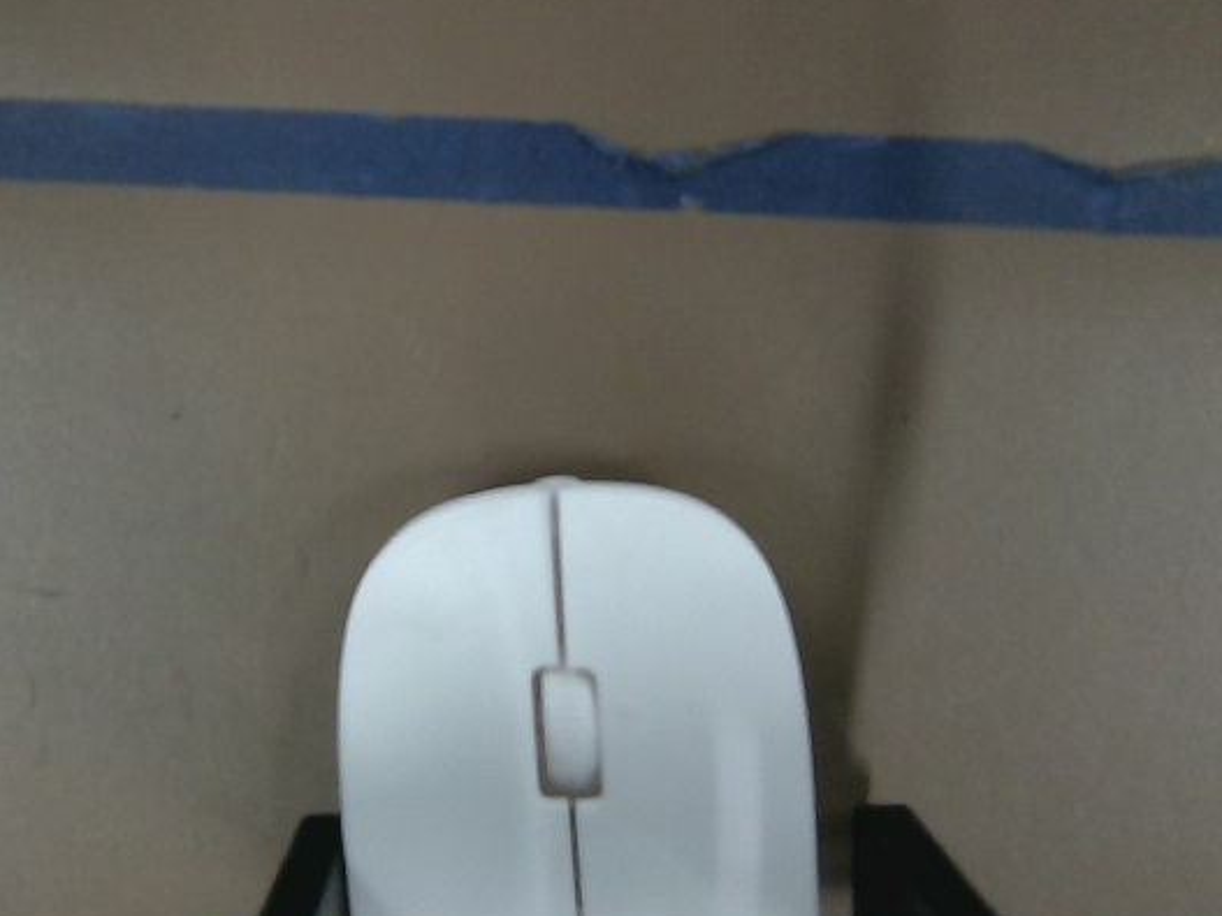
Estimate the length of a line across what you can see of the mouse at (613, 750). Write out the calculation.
True size ≈ 5.7 cm
Edges: (339, 750), (810, 750)
Apparent size = 810 - 339 = 471 px
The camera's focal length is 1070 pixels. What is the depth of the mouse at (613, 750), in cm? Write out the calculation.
Distance from the camera = focal length · true size / apparent size = 1070 · 5.7 / 471 = 12.9 cm
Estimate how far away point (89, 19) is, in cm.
13.2
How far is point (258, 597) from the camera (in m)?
0.149
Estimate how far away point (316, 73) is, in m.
0.132
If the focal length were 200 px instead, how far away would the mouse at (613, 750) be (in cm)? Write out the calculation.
Distance from the camera = focal length · true size / apparent size = 200 · 5.7 / 471 = 2.4 cm
